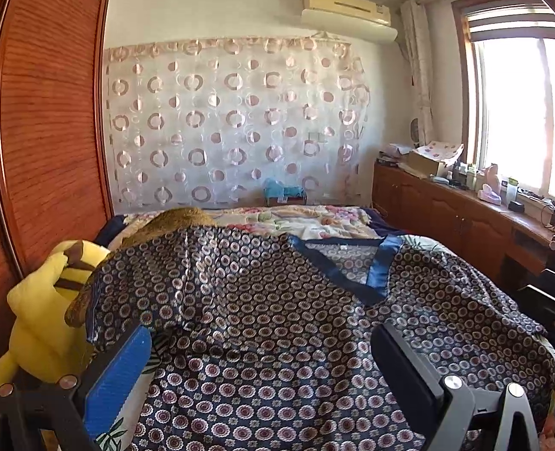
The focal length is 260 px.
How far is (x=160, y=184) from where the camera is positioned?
1.957m

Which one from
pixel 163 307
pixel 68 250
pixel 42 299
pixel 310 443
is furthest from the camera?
pixel 68 250

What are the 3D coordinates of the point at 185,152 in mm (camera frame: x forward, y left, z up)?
(1919, 701, 585)

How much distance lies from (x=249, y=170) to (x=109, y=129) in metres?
1.218

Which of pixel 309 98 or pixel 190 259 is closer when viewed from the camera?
pixel 190 259

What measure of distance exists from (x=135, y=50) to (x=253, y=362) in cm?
232.4

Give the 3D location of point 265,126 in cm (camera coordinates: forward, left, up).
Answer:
(196.4, 8.1, 77.5)

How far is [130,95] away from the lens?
1.668 metres

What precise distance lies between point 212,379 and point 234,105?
1.984 meters

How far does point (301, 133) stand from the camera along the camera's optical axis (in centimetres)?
202.4

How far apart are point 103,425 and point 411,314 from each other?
376mm

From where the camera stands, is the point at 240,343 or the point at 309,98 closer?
the point at 240,343

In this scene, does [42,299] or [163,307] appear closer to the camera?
[163,307]

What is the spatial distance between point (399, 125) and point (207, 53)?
173.2 centimetres

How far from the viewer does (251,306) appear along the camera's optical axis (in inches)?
13.43

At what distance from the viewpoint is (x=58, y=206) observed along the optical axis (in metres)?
0.699

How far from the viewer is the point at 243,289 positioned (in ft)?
1.233

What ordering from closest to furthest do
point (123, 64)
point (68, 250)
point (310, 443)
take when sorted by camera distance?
point (310, 443), point (68, 250), point (123, 64)

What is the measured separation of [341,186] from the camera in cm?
220.9

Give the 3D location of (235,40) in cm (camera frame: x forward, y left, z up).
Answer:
(169.0, 29.4, 147.0)

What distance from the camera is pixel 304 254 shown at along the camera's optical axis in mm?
474

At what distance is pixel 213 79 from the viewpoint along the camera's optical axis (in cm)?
176.8

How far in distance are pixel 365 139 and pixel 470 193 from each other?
40.44 inches
